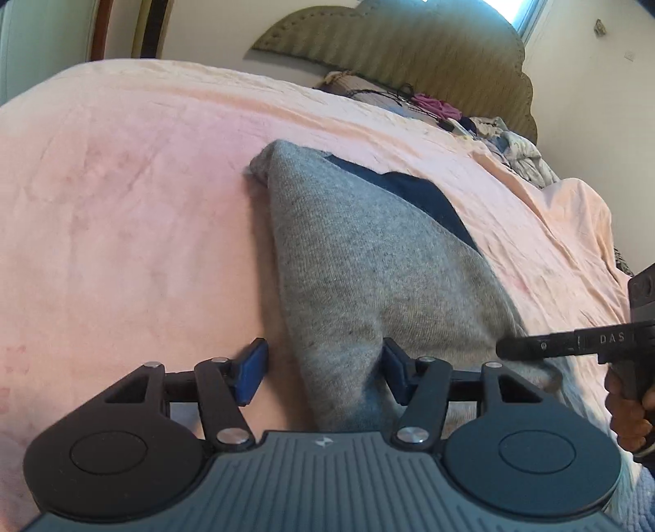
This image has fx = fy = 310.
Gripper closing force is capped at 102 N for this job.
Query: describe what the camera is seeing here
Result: A dark two-fingered gripper is over a pink bed with a folded grey garment on it, with a padded headboard and a pile of clothes behind and someone's hand at the right edge.
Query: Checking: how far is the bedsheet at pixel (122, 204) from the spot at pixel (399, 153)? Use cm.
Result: 41.4
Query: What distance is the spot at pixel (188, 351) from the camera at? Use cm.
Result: 14.0
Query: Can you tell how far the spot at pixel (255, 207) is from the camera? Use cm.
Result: 23.8
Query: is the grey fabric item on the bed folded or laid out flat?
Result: folded over
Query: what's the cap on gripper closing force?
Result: The closing force is capped at 102 N.
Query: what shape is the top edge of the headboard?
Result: It's curved and scalloped, in a wavy outline.
